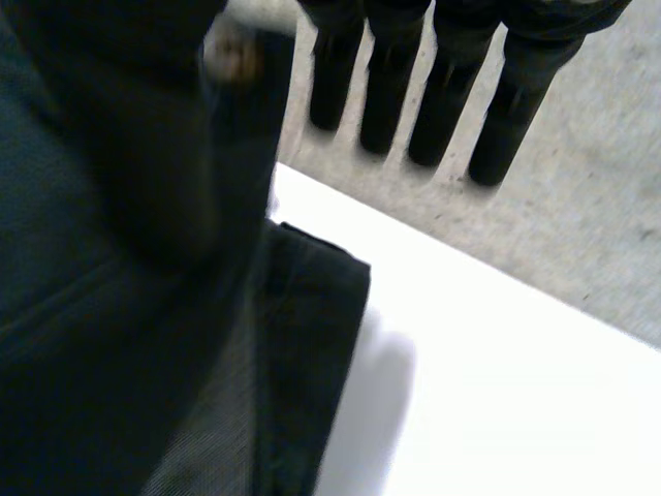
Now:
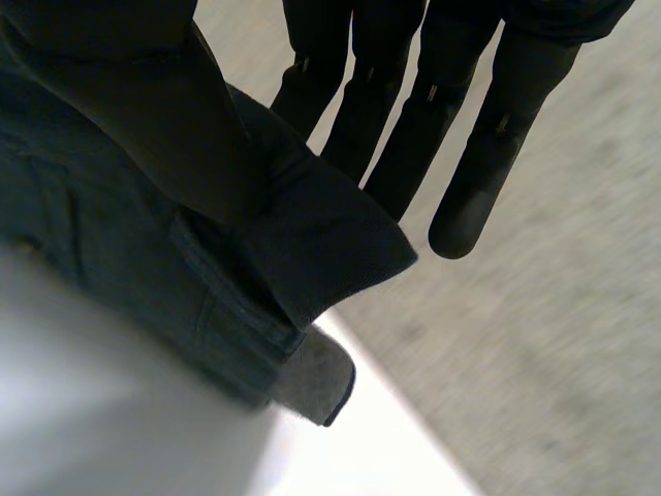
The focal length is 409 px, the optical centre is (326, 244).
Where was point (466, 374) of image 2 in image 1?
[530, 203]
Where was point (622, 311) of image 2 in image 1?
out of view
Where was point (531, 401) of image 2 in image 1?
[611, 200]
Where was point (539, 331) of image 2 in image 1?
[596, 121]
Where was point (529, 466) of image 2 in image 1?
[629, 266]
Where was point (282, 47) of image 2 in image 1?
out of view
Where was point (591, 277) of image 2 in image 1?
[637, 34]
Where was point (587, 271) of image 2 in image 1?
[630, 29]
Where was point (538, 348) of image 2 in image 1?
[601, 141]
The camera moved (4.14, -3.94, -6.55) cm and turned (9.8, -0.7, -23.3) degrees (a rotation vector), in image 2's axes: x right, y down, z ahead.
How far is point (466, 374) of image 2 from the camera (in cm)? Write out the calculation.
In image 1: (530, 203)
Lens distortion: small
With the camera's turn undone = (530, 203) rotated by (-9.8, 0.7, 23.3) degrees = (525, 358)
Disparity in x = 525 - 466 = 59 px
Pixels from centre = 525 - 326 = 199 px
Depth = (focal length * move right - pixels from centre * move ahead) / disparity = (409 * 4.14 - 199 * (-6.55)) / 59 = (1693.26 - (-1303.45)) / 59 = 2996.71 / 59 = 50.8 cm
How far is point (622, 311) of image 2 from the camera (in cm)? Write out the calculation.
In image 1: out of view, so can't triangulate
Depth by eye: about 46.0 cm
